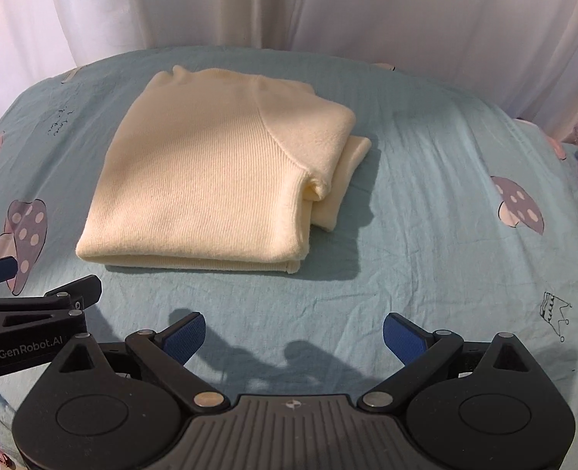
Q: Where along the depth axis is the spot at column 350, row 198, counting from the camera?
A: 10.0 inches
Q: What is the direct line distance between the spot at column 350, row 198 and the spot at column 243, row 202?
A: 3.9 inches
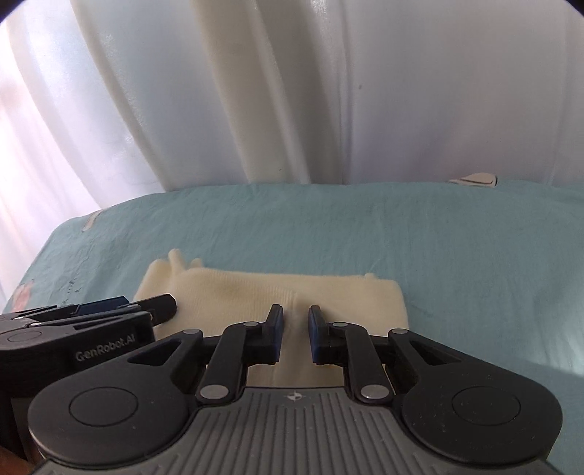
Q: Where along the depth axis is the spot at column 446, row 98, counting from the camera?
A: 11.4 inches
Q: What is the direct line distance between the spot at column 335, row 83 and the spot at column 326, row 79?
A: 0.5 inches
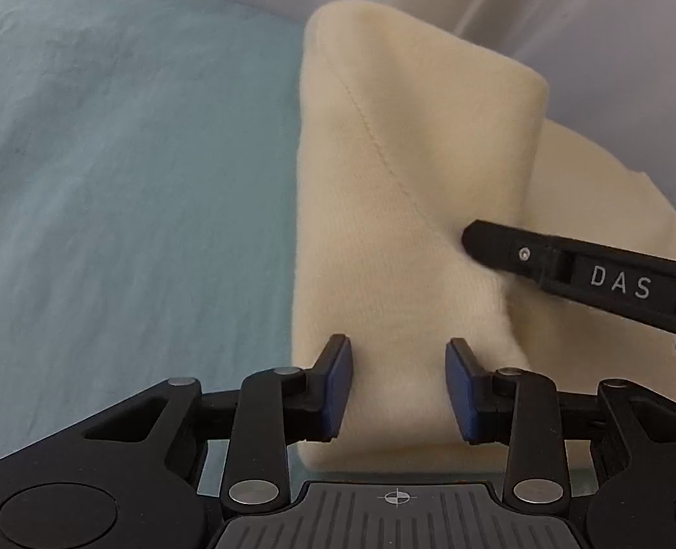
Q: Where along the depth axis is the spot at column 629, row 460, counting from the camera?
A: 2.4 inches
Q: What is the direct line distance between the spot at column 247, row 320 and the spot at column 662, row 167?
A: 21.4 inches
